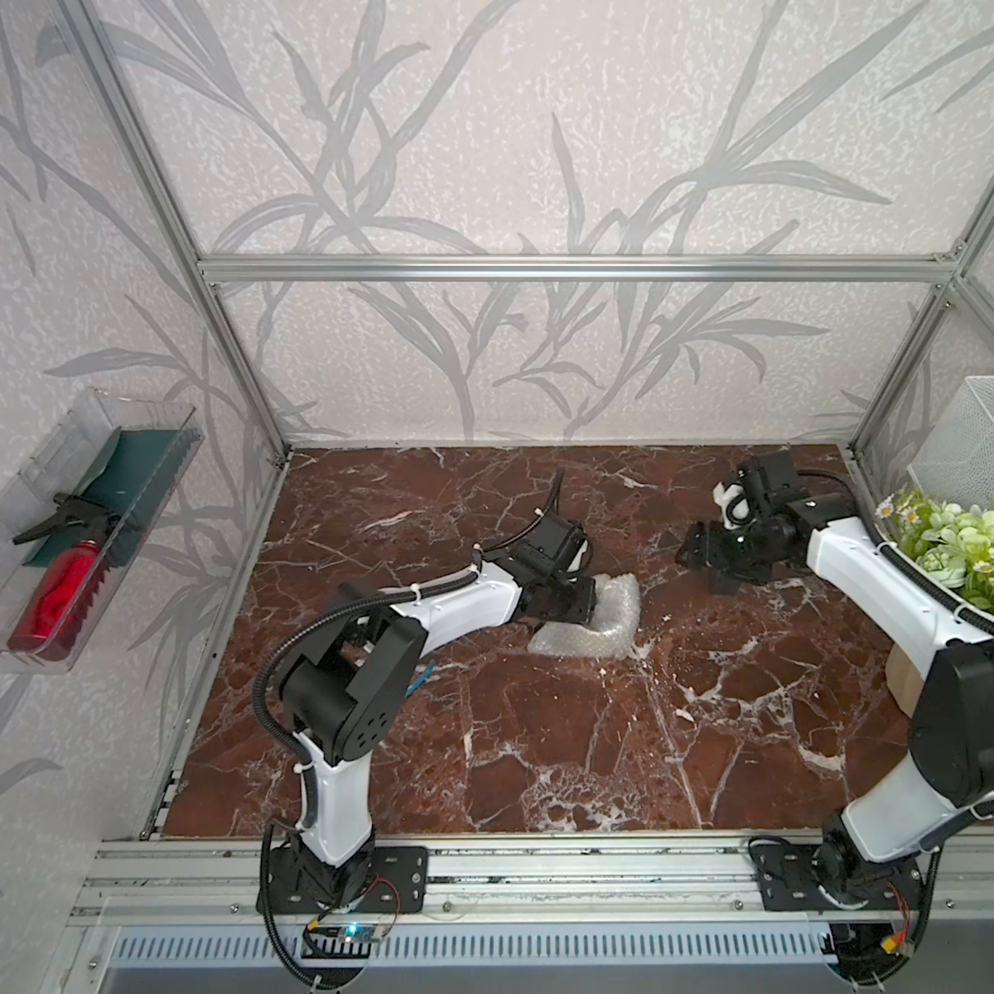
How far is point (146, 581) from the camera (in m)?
0.88
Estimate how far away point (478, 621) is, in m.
0.64
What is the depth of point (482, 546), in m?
0.76
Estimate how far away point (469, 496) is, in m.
1.15
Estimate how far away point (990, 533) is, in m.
0.69
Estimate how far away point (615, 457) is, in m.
1.22
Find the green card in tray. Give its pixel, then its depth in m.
(149, 469), 0.696 m
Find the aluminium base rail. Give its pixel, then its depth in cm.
(196, 880), 76.5 cm
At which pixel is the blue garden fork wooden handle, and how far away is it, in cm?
(428, 666), 92.3 cm
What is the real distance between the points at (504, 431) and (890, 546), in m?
0.82
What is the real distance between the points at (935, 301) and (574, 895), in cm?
103.7
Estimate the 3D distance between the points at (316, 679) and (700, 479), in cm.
84.8
